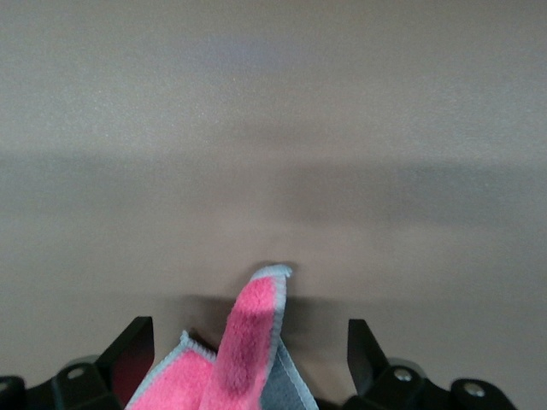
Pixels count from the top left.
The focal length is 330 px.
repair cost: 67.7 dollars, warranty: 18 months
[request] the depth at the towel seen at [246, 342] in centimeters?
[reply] 15.2 cm
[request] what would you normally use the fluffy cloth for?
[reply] it's normally used for wiping and cleaning surfaces.
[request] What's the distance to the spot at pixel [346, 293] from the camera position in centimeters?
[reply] 17.0 cm
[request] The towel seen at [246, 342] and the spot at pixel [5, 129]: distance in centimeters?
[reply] 15.7 cm
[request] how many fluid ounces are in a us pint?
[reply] 16 fluid ounces
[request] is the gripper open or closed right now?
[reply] the gripper is open, with a wide gap between its fingers.
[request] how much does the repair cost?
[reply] 67.7 dollars
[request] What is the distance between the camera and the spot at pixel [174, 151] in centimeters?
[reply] 16.1 cm
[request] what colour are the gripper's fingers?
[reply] the gripper's fingers are black.
